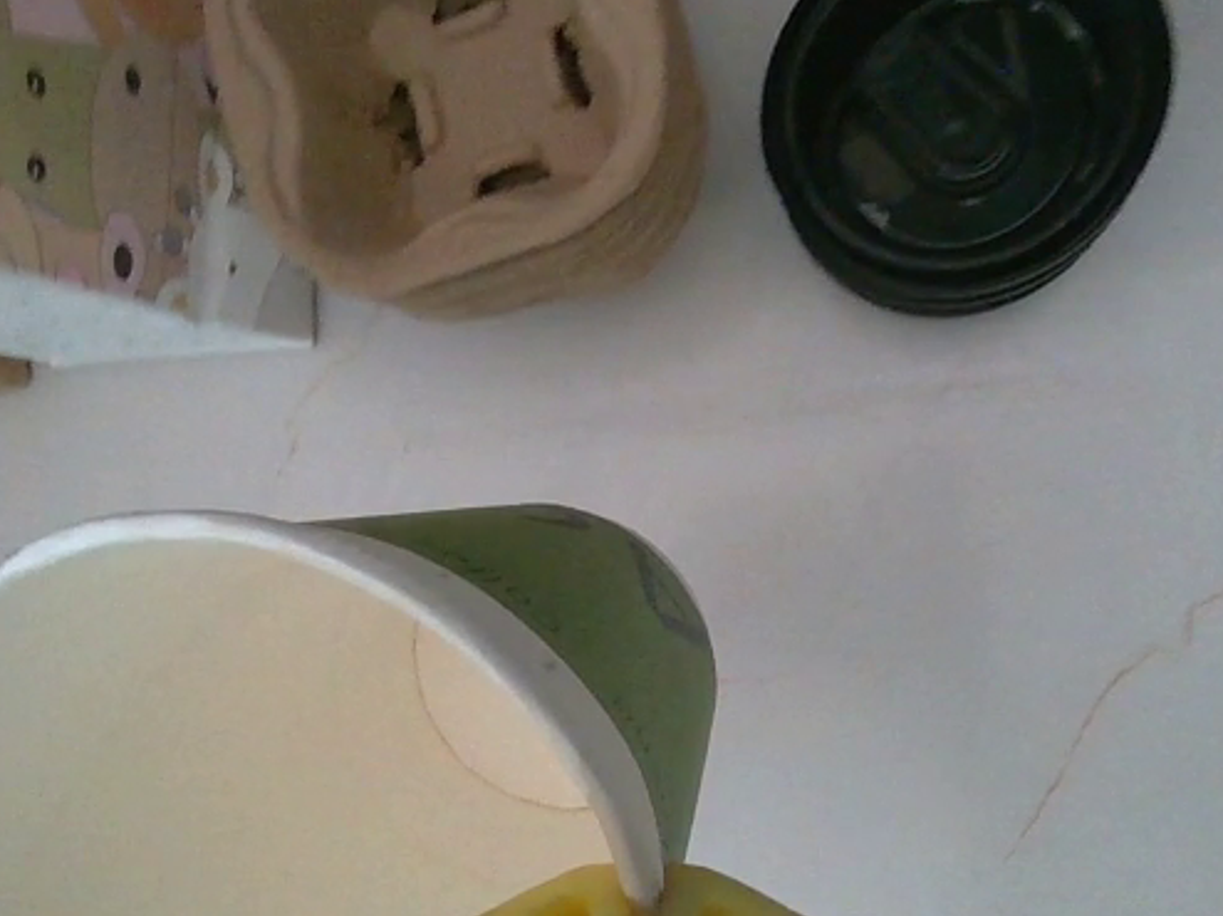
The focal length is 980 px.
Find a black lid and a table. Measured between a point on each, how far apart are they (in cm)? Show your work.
Black lid: pixel (966, 125), depth ≈ 24.3 cm
Table: pixel (1036, 620), depth ≈ 27.7 cm
Offset across the image ≈ 13.0 cm
Depth offset = 27.7 - 24.3 = 3.4 cm
Total distance = √(offset across the image² + depth offset²) = √(13.0² + 3.4²) = 13.4 cm
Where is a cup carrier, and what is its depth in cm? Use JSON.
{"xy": [454, 125], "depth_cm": 25.8}
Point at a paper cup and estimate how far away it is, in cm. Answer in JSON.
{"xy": [194, 818], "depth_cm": 13.8}
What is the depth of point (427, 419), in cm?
32.3
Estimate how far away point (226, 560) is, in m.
0.120
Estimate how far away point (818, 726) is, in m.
0.296
